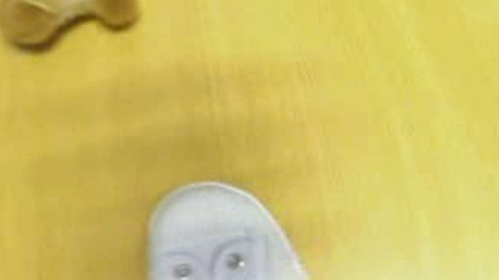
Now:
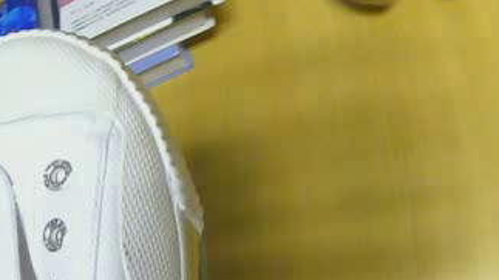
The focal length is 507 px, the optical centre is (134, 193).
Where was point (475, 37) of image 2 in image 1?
[135, 72]
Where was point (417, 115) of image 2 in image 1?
[56, 157]
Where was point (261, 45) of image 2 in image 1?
out of view
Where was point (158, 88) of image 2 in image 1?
out of view
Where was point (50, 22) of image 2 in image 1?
out of view
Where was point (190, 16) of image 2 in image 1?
out of view
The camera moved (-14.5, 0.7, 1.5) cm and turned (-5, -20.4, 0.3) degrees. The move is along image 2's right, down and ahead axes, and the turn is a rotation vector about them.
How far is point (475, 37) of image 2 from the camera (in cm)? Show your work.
Match in image 1: (135, 72)
Lens distortion: too large to triangulate
Estimated depth ~ 31.9 cm
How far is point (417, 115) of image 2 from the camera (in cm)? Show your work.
Match in image 1: (56, 157)
Lens distortion: too large to triangulate
Estimated depth ~ 34.5 cm
